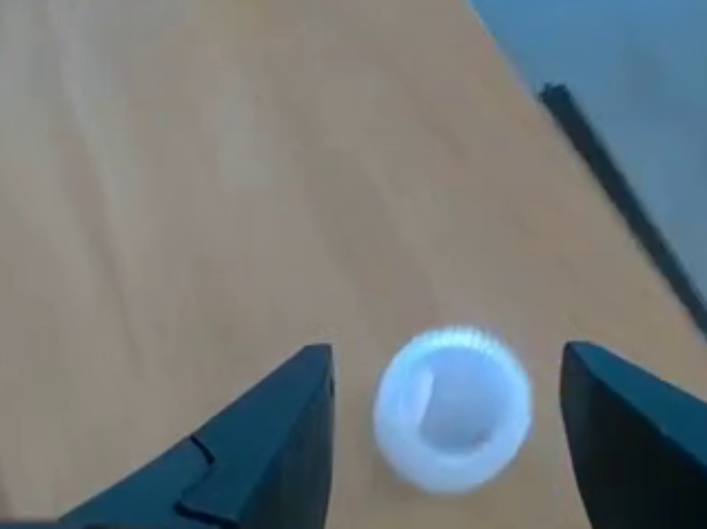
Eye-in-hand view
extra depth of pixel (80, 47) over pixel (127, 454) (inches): 1.6
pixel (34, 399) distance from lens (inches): 8.3
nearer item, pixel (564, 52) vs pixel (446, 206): pixel (446, 206)
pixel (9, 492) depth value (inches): 8.0
